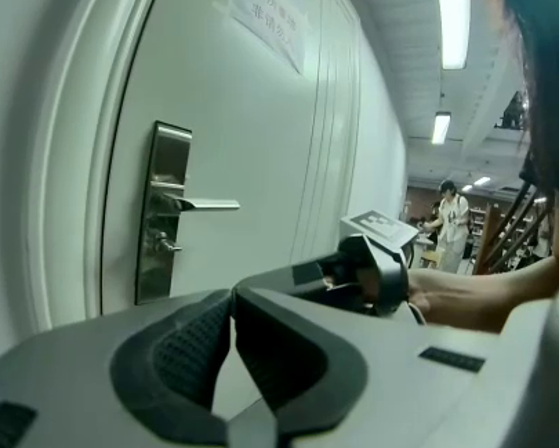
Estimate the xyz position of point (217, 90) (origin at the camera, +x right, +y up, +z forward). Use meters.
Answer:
(-0.112, 0.259, 0.339)

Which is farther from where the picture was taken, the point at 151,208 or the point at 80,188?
the point at 151,208

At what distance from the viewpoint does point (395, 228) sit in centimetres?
21.2

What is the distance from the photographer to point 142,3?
0.169 meters

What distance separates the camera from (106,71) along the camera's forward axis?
0.567 feet

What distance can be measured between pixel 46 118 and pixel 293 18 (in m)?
0.689

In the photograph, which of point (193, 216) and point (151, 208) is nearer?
point (151, 208)

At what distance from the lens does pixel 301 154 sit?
637mm

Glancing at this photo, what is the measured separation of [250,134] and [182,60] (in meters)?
0.217

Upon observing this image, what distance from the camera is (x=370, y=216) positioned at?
231 mm

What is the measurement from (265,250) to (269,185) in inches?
7.36

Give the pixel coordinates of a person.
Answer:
(450, 224)

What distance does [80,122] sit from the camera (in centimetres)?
16.8

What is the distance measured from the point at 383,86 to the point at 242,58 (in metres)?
1.749

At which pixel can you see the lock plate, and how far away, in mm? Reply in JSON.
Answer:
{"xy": [163, 209], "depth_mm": 309}

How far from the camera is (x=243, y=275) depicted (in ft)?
1.809

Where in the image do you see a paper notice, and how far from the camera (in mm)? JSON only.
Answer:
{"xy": [269, 8], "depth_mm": 381}

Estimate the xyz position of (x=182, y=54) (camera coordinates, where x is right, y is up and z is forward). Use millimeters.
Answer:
(-155, 293, 261)

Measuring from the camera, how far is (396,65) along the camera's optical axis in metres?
1.805

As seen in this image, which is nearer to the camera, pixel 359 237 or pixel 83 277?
pixel 359 237
